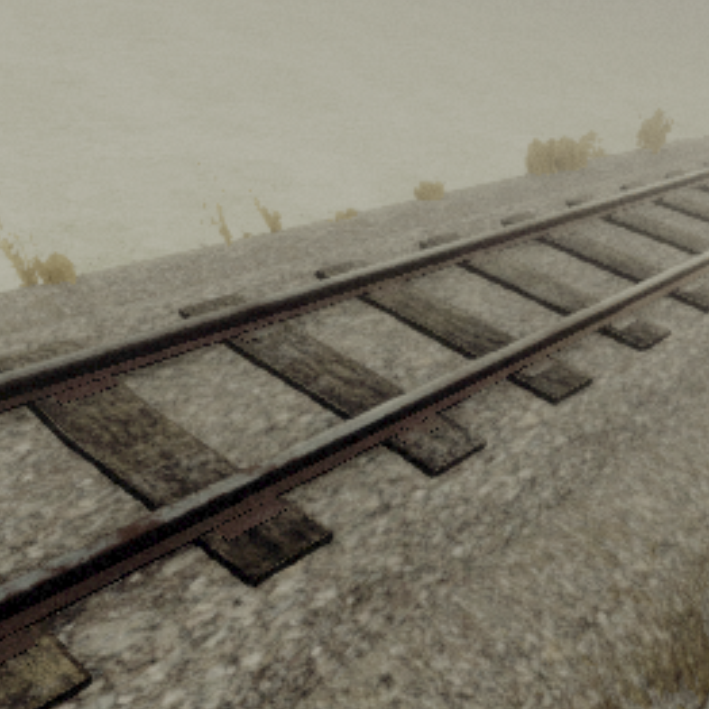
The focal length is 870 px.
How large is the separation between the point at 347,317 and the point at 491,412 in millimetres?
1562

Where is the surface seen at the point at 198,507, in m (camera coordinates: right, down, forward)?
(-0.76, 0.76, 4.41)

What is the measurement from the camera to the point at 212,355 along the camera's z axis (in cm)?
618

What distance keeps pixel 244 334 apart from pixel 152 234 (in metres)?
5.27

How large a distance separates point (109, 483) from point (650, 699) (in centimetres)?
312

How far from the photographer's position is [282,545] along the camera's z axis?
4.48 m

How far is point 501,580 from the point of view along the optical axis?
15.5ft

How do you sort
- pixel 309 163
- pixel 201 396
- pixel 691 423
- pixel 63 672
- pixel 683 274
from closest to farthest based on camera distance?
pixel 63 672
pixel 201 396
pixel 691 423
pixel 683 274
pixel 309 163

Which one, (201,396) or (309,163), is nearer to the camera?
(201,396)

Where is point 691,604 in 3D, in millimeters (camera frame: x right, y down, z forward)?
(1996, 1469, 4952)

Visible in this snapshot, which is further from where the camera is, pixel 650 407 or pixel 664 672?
pixel 650 407

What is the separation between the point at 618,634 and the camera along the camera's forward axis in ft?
14.8

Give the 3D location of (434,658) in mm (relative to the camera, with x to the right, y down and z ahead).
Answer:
(403, 1475, 4203)

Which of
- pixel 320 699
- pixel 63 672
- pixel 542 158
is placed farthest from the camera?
pixel 542 158

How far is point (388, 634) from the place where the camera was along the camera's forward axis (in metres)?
4.31

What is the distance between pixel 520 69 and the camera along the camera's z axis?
86.0 feet

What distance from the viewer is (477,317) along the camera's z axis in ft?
23.4

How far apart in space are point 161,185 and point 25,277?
5690 millimetres

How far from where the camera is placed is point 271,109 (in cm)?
1745

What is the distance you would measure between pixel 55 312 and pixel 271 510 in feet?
9.64

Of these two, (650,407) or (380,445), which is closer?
(380,445)

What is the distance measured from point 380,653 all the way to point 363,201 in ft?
32.7

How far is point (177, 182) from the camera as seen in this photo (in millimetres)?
12963
